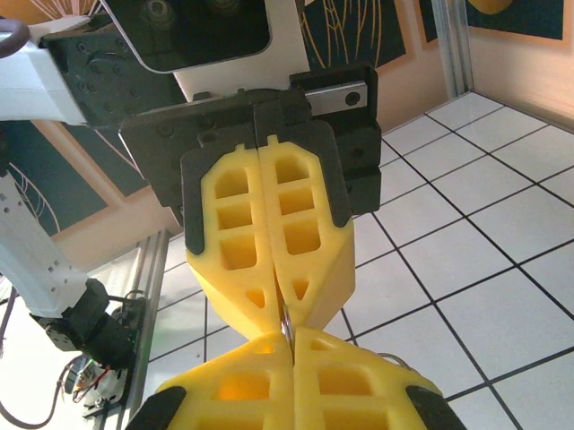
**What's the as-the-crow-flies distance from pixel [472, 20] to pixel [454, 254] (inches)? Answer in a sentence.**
Taking depth into account, pixel [472, 20] and pixel [454, 254] are 18.7in apart.

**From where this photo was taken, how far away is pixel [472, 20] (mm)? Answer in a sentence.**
Pixel [472, 20] appears at a camera distance of 642mm.

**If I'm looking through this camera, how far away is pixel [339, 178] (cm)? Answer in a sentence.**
The camera is separated from pixel [339, 178] by 11.0cm.

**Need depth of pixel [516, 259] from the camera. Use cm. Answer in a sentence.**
The camera is separated from pixel [516, 259] by 39.9cm.

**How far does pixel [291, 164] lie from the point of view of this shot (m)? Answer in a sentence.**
The range from the camera to pixel [291, 164] is 0.117m.

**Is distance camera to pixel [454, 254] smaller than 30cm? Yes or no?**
no

